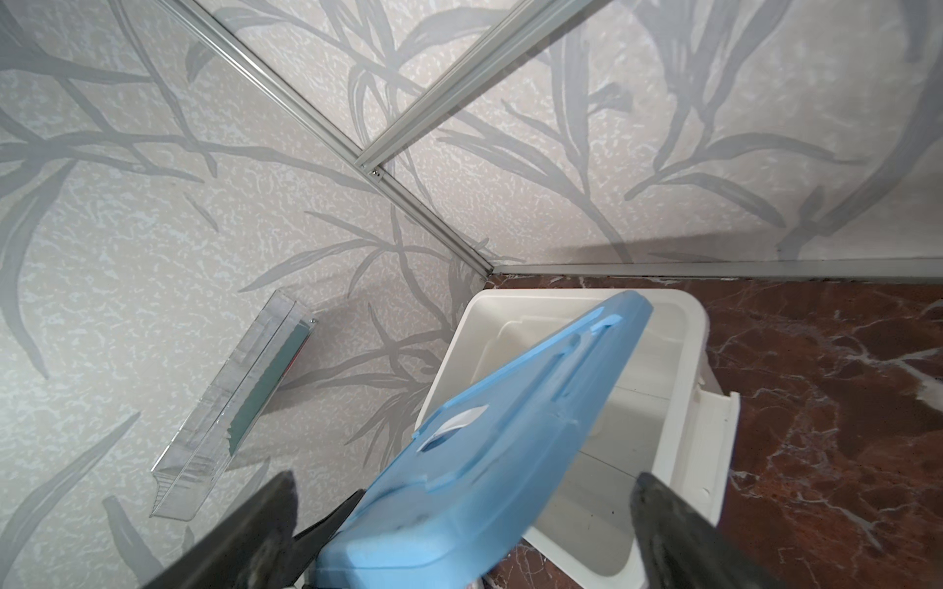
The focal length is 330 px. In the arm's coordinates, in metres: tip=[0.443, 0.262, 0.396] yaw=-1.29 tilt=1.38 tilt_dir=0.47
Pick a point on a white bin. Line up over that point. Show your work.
White bin: pixel (666, 426)
Going straight down, the gripper lands at: (523, 513)
Offset right in the image ≈ 0.018 m
Offset up in the image ≈ 0.088 m
Image right, in the arm's axes = (cos(yaw), sin(yaw)) = (cos(-1.29), sin(-1.29)) = (0.277, -0.961)
Image up, in the arm's axes = (-sin(yaw), cos(yaw)) = (0.961, 0.277)
Move = offset right · image right + offset up · image up = 0.018 · (0.277, -0.961) + 0.088 · (0.961, 0.277) = (0.090, 0.007) m
Goal = tip + move = (0.443, 0.262) + (0.090, 0.007) = (0.533, 0.269) m
Length of the move = √(0.090² + 0.007²) = 0.090 m
Lined up already (within 0.02 m)? 0.090 ≥ 0.02, so no
